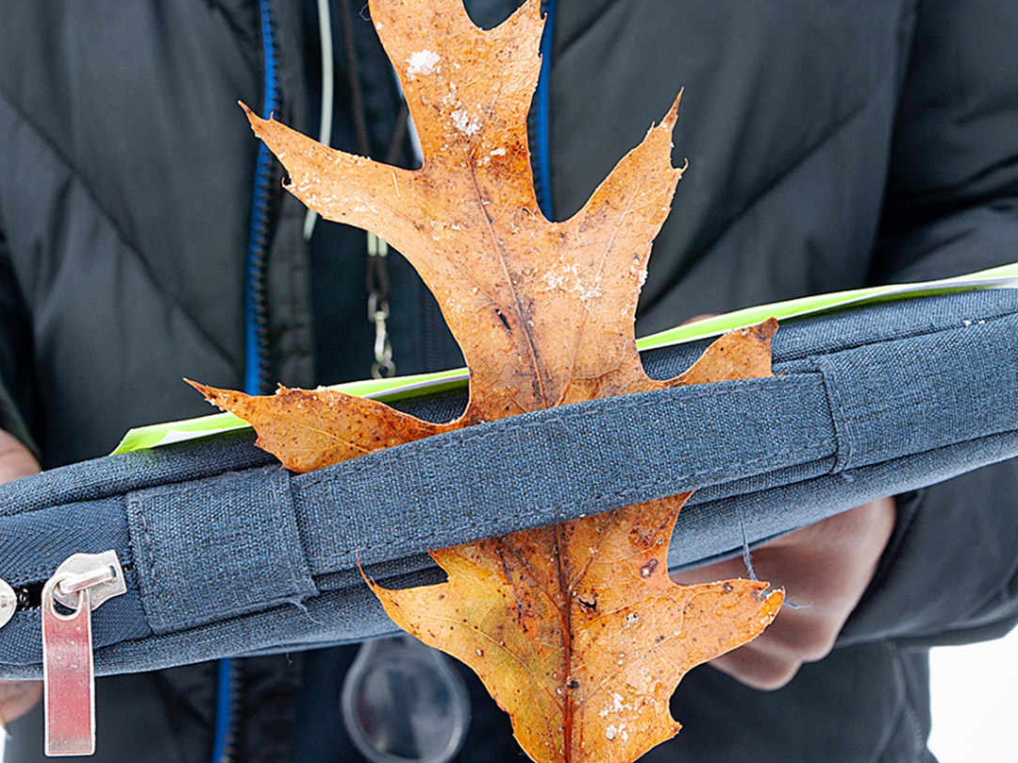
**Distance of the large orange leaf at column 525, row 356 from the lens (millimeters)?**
Approximately 290 mm

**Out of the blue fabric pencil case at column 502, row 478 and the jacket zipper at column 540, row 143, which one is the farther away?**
The jacket zipper

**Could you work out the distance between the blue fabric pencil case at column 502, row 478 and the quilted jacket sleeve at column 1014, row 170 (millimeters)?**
Approximately 290 mm

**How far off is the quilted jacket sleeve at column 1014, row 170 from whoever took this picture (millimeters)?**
Approximately 488 mm

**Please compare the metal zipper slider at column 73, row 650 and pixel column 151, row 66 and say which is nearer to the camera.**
The metal zipper slider at column 73, row 650

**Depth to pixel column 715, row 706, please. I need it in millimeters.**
Approximately 489 mm

